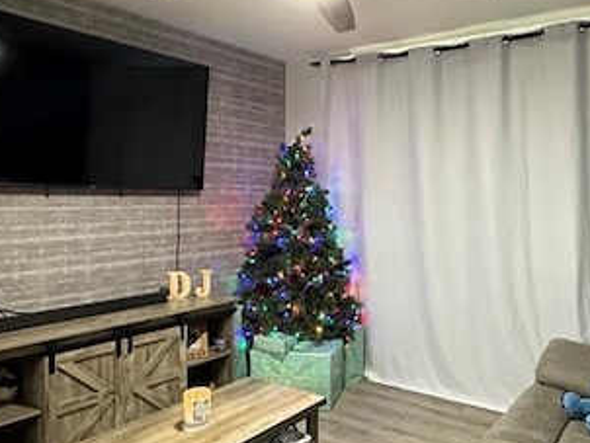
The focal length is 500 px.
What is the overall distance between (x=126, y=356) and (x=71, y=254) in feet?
2.28

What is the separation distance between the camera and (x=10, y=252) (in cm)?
289

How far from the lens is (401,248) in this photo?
11.3 ft

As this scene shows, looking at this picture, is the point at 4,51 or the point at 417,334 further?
the point at 417,334

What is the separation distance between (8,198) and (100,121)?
1.95ft

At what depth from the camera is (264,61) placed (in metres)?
4.03

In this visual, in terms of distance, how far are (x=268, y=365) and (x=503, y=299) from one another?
1.59m

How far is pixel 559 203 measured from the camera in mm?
2715

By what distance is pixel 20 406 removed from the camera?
8.67ft

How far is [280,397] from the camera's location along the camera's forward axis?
2.26 m

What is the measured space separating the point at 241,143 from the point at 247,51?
2.27ft

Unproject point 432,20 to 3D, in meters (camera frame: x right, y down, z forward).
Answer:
(0.87, -1.24, 2.94)

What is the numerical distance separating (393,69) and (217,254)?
72.5 inches

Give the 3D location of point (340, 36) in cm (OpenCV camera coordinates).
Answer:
(35, -126, 338)

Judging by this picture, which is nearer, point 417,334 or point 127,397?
point 127,397

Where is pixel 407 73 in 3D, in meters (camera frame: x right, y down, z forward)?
(0.80, -1.02, 3.33)

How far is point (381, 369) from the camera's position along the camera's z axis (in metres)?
3.58

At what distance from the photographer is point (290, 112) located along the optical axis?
13.7ft

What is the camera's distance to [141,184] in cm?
327

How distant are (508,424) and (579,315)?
1.18 meters
